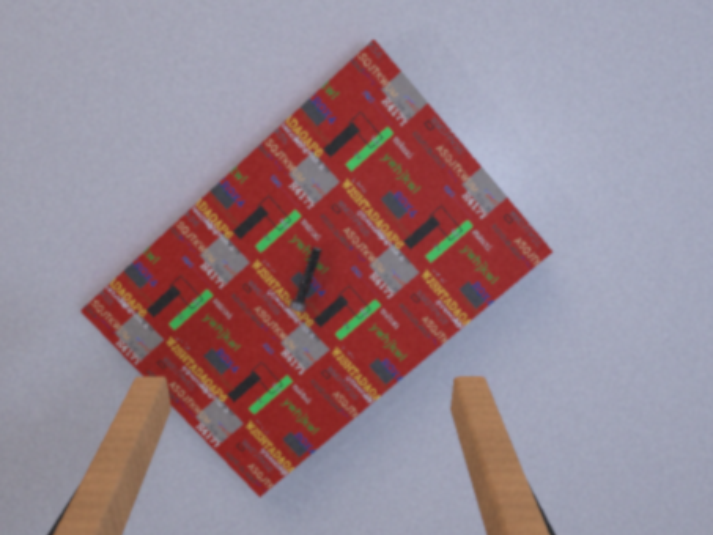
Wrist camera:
> Guess how far the bolt near [306, 280] is from the lens.
30.2 centimeters
> What's the length of the vector from the bolt near [306, 280] to the surface at [520, 22]?
18.1 centimeters
> Range to the surface at [247, 406]?
31.7 centimeters
> Please report the distance between the lens and the book near [367, 288].
31.1 centimeters
> How far is the surface at [144, 274] from me, looking through this camera?
30.4 centimeters
> Q: distance between the book near [367, 288] and the surface at [526, 8]?
17.3 centimeters
